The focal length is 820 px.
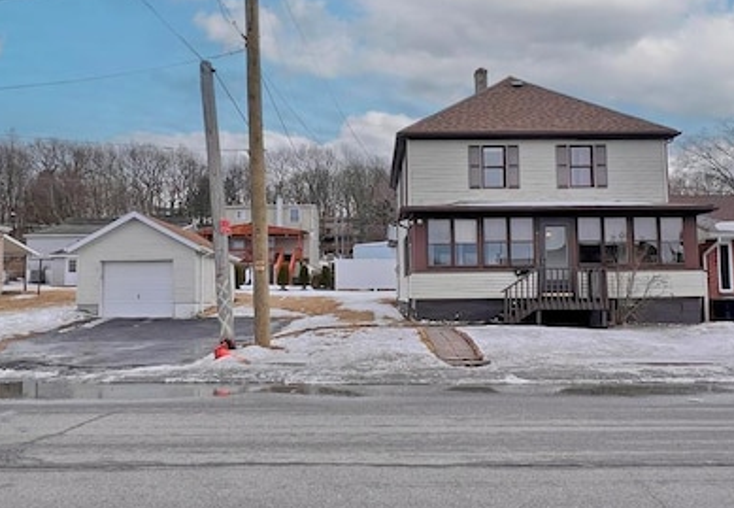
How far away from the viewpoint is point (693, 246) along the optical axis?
2587 centimetres

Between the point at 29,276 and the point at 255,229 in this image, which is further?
the point at 29,276

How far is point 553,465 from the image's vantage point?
7.16 metres

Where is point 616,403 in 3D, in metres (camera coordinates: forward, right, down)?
(11.52, 3.56, 2.14)

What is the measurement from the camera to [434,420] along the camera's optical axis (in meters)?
9.87

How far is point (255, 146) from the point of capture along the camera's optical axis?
17.7m

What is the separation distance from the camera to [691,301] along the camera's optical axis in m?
25.8

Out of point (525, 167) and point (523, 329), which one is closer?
point (523, 329)

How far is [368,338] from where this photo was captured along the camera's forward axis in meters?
19.8

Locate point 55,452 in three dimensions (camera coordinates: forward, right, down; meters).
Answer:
(8.21, -2.91, 1.86)

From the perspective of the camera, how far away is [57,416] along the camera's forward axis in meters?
10.6

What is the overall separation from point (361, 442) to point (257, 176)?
10.2 metres

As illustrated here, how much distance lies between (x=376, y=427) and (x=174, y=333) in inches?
612

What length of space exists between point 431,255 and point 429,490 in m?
20.1

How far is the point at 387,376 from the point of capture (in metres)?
15.1

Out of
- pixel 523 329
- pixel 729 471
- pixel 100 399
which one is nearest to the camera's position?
pixel 729 471

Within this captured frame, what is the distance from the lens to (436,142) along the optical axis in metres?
27.0

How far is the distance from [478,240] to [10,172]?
65.3m

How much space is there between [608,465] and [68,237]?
184 ft

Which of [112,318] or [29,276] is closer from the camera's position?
[112,318]

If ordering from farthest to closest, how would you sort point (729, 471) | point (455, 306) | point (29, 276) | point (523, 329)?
point (29, 276), point (455, 306), point (523, 329), point (729, 471)

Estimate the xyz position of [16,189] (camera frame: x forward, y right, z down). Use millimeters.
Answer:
(80216, -32499, -6095)

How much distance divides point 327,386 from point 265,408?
3.01 meters
